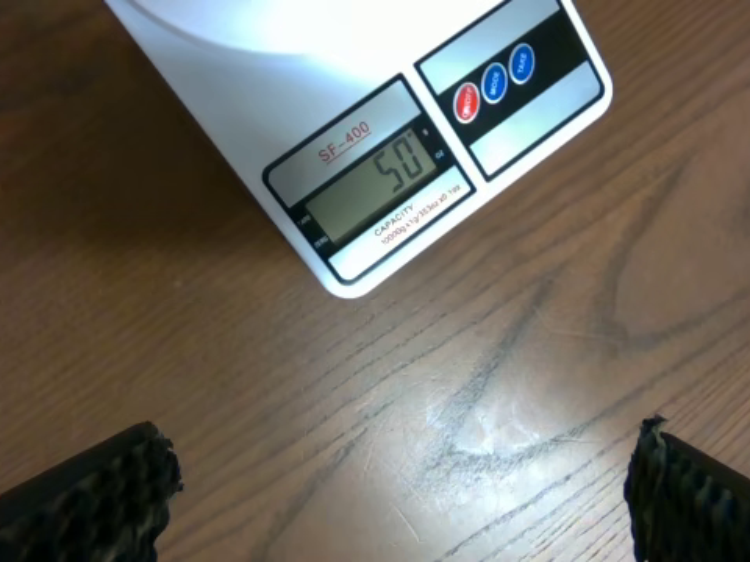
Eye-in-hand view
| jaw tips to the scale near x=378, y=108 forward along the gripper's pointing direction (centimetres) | 13.5 |
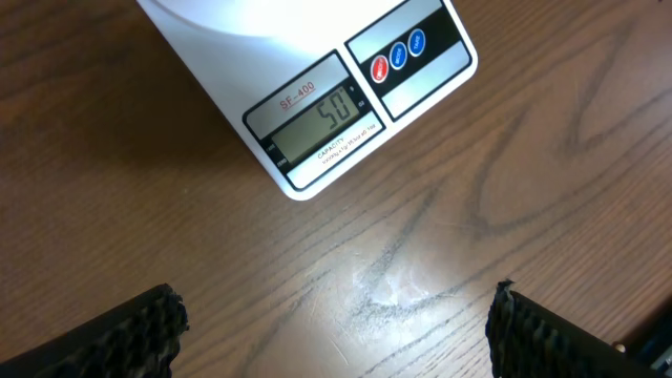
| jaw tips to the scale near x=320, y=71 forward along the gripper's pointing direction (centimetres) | 13.5 |
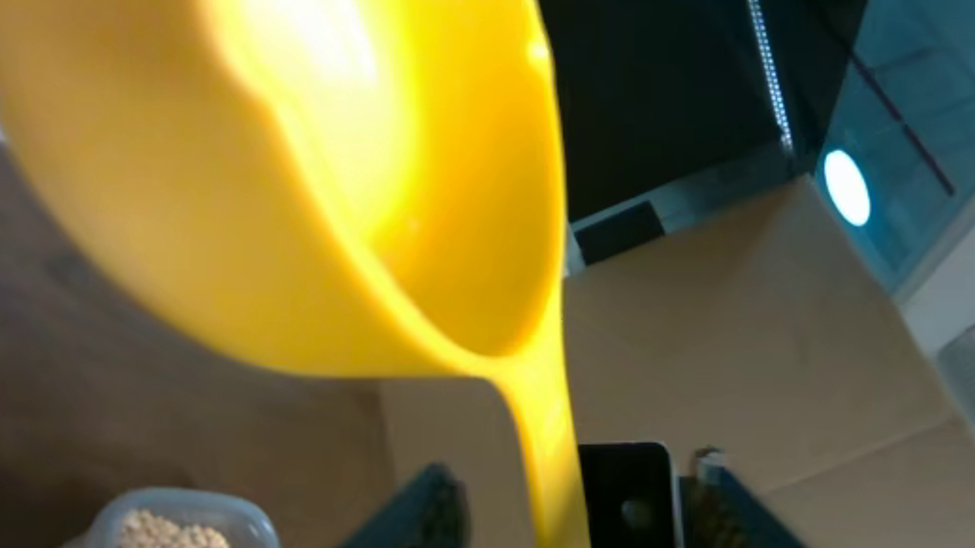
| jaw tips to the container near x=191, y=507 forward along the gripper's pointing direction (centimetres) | 23.5 |
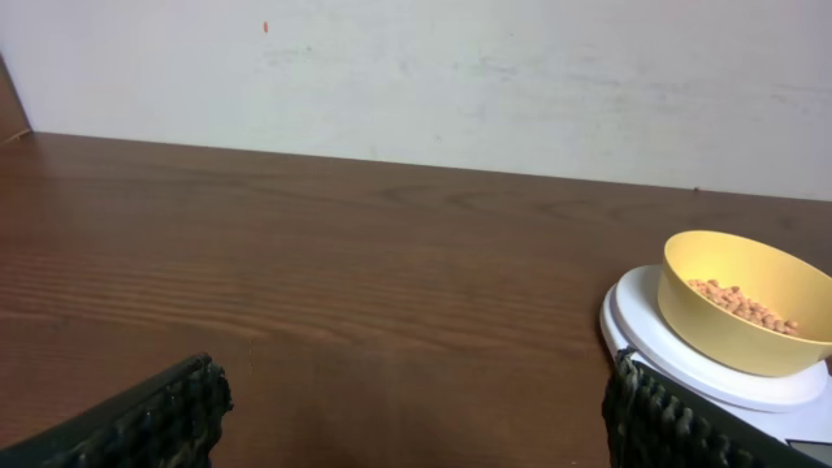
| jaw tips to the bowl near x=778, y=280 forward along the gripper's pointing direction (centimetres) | 20.0 |
